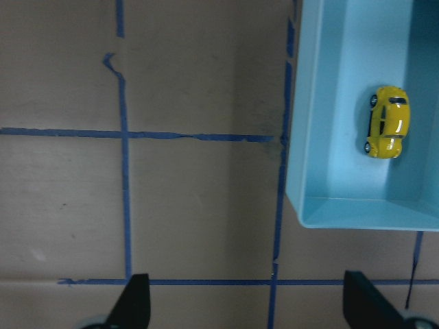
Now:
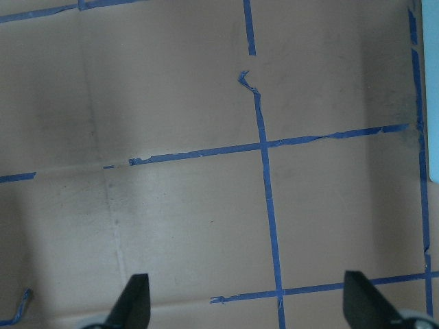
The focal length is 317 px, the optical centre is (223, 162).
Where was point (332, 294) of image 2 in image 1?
[179, 288]
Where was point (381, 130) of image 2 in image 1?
[245, 138]
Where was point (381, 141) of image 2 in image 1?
[244, 149]
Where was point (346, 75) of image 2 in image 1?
[217, 76]
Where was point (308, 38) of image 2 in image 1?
[182, 30]
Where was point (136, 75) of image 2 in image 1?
out of view
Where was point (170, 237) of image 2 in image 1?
[18, 214]
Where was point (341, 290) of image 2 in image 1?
[188, 286]
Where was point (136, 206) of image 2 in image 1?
out of view
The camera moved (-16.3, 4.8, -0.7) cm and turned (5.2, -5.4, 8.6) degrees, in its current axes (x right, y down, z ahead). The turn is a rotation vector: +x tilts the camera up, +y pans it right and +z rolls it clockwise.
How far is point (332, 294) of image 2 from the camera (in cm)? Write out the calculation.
In image 1: (179, 288)
Lens distortion: small
With the camera's turn undone = (179, 288) rotated by (-5.2, 5.4, -8.6) degrees = (230, 325)
Parallax in x = 230 - 332 = -102 px
Pixels from centre = 230 - 223 = 7 px
Depth = (focal length * move right - pixels from centre * move ahead) / parallax = (317 * (-16.3) - 7 * (-0.7)) / (-102) = (-5167.1 - (-4.9)) / (-102) = -5162.2 / (-102) = 50.6 cm
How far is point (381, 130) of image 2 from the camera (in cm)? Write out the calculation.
In image 1: (245, 138)
Lens distortion: small
With the camera's turn undone = (245, 138) rotated by (-5.2, 5.4, -8.6) degrees = (273, 161)
Parallax in x = 273 - 381 = -108 px
Pixels from centre = 273 - 223 = 50 px
Depth = (focal length * move right - pixels from centre * move ahead) / parallax = (317 * (-16.3) - 50 * (-0.7)) / (-108) = (-5167.1 - (-35)) / (-108) = -5132.1 / (-108) = 47.5 cm
